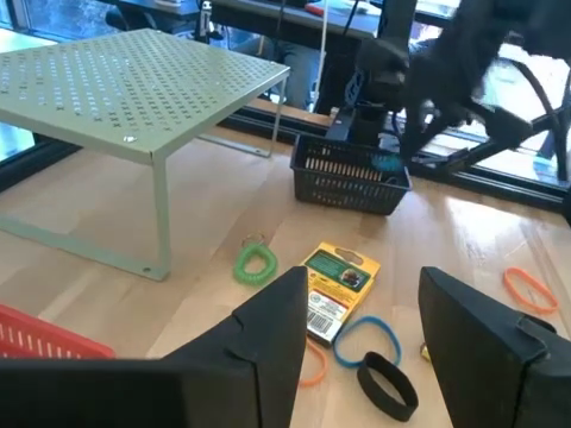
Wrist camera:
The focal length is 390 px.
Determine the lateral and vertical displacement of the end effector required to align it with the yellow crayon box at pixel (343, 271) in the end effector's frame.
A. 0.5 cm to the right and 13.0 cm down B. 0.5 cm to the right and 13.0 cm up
A
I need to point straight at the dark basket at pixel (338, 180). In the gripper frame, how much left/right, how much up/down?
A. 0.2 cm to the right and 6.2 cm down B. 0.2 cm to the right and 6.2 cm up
A
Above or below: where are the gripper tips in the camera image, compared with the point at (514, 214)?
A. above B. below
B
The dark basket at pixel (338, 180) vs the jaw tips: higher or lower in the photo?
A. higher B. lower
A
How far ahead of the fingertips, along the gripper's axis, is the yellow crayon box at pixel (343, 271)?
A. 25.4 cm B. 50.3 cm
A
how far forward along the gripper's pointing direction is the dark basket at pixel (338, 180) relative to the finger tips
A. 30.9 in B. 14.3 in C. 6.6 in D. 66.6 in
B
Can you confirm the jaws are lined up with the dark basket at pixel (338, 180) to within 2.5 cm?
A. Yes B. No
B
